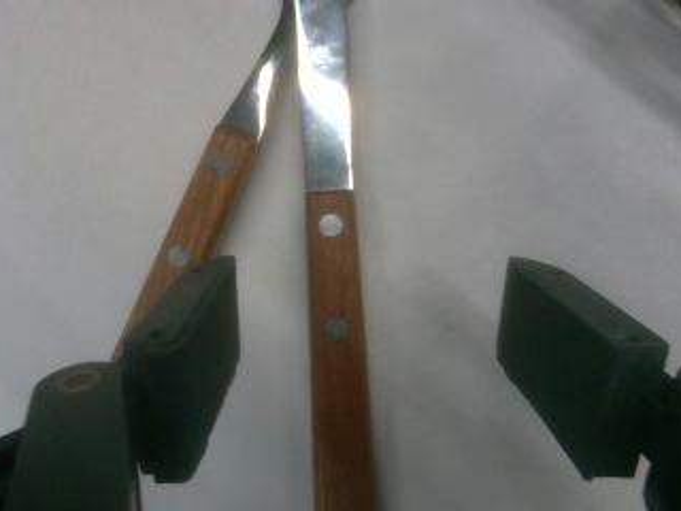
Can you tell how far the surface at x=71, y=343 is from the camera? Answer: 0.135 m.
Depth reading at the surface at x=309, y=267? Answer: 0.123 m.
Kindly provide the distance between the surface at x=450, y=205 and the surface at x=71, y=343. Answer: 0.118 m.
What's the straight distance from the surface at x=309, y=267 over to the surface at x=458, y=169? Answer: 0.052 m.
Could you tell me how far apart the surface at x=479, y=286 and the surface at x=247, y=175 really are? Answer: 0.074 m.
